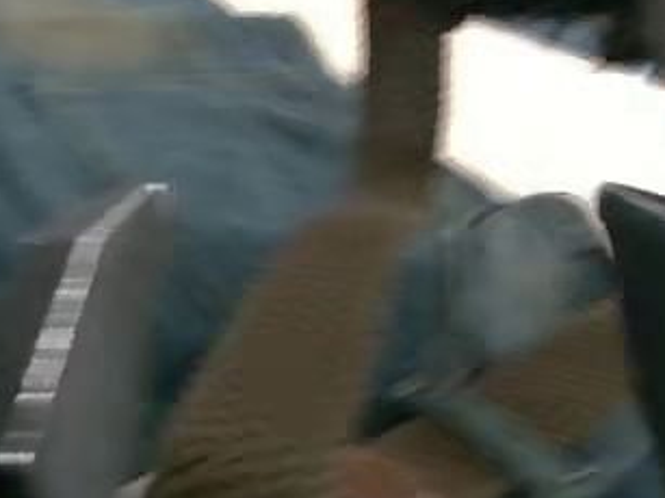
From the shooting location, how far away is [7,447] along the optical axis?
58 millimetres

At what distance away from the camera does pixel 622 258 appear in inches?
3.89

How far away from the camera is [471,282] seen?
0.282m

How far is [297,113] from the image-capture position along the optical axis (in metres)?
0.404

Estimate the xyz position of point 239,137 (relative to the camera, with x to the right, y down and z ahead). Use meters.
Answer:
(-0.040, -0.048, 0.363)

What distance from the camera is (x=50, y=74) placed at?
350mm

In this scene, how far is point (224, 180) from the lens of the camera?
329 mm

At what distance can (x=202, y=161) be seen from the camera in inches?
13.23

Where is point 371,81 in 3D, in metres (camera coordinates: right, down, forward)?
(0.013, -0.056, 0.281)

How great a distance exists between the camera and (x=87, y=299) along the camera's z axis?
7.0 centimetres

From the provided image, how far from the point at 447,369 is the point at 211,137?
152mm

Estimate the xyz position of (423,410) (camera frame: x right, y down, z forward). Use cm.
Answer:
(2.5, 4.3, 23.9)

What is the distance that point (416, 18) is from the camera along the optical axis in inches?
10.39
